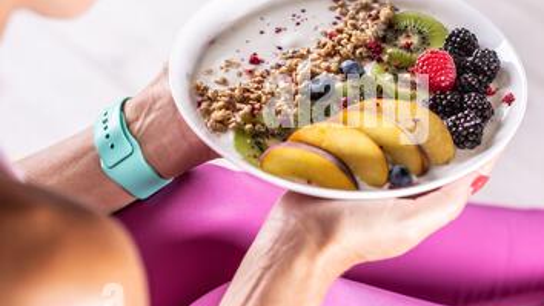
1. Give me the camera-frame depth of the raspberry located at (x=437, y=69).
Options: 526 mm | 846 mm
846 mm
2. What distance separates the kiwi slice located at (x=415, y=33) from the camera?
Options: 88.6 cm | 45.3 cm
88.6 cm
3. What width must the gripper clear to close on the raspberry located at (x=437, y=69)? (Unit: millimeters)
18 mm
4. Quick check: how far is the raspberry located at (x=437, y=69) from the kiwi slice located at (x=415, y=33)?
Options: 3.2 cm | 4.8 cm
4.8 cm
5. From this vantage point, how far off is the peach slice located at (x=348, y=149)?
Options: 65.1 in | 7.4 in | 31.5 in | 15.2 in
31.5 in
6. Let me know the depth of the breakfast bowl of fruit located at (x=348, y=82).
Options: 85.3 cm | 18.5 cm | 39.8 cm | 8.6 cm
85.3 cm
